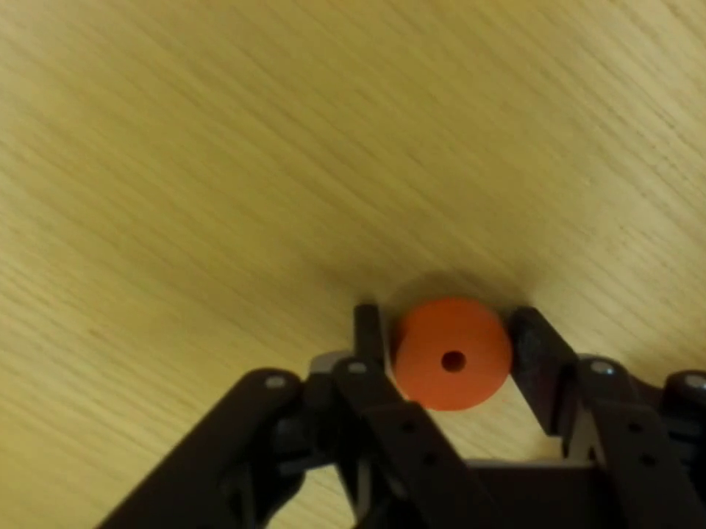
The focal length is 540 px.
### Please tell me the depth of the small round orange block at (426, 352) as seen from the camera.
157 mm

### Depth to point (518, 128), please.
147 mm

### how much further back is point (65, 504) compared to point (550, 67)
45 mm

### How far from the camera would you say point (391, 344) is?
165 mm

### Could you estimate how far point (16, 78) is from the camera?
141 mm

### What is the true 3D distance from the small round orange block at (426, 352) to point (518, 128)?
68 mm

